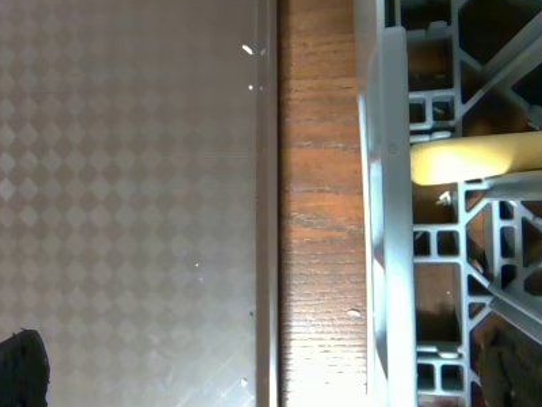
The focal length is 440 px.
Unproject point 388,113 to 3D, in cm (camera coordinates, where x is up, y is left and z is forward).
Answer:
(2.9, -3.8, 14.5)

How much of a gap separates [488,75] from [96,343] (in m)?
0.269

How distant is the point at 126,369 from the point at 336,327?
13.3 cm

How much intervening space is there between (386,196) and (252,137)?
12.4cm

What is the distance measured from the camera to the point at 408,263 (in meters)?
0.144

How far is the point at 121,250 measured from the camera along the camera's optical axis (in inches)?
10.62

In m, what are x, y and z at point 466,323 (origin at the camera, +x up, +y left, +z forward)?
(-0.059, -0.097, 0.220)

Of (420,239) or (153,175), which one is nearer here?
(420,239)

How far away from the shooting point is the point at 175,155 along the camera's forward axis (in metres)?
0.263

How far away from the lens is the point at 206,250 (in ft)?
0.850

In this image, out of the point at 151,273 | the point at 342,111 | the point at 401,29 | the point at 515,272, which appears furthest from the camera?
the point at 151,273

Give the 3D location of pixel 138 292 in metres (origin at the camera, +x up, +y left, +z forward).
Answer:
(-0.055, 0.081, 0.268)

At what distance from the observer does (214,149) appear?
0.258m

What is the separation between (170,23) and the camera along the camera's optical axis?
0.263 meters

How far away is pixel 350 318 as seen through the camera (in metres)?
0.246

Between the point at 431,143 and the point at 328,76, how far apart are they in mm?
68

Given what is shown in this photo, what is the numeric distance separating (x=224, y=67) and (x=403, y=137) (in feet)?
0.474

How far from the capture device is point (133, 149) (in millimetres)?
268

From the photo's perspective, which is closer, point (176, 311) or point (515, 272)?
point (515, 272)

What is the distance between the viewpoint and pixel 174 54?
263 mm

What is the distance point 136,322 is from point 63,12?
203mm

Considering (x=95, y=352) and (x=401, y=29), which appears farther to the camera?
(x=95, y=352)

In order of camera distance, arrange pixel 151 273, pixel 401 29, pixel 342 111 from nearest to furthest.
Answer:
pixel 401 29 → pixel 342 111 → pixel 151 273
